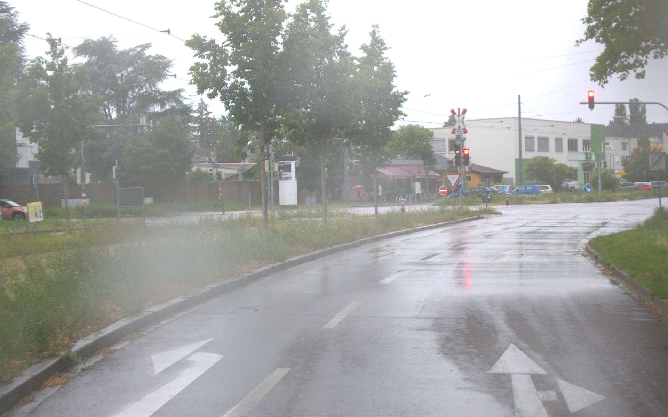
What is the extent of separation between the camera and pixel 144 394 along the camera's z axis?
905 cm

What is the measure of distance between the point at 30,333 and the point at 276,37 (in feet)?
58.0

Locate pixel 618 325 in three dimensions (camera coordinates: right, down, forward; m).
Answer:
(3.28, 1.38, 13.64)

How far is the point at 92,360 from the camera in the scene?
33.9 ft

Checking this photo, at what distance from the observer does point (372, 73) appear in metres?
39.9

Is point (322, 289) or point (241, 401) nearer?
point (241, 401)

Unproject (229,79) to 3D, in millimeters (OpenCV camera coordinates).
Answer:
(-2263, -2742, 26349)

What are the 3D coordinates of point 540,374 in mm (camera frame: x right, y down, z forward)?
(1779, 1445, 10177)

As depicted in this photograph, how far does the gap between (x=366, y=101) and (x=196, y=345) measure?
2155cm

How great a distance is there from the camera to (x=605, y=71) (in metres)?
44.8

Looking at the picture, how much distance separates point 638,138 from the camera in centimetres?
5603

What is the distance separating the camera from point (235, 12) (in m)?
26.6

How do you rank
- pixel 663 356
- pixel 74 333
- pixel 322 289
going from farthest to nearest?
pixel 322 289 → pixel 663 356 → pixel 74 333

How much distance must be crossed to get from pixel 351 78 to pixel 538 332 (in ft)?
65.1

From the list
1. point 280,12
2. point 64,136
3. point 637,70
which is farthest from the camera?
point 637,70

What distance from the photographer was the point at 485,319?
1418cm

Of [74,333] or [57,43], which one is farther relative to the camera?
[57,43]

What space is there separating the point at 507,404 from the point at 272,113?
1859cm

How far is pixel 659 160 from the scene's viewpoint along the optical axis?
4220 centimetres

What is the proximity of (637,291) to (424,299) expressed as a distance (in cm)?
348

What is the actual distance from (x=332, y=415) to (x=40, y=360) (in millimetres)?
2096

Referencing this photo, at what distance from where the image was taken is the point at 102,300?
12.6 meters

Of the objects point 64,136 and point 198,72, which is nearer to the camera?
point 198,72
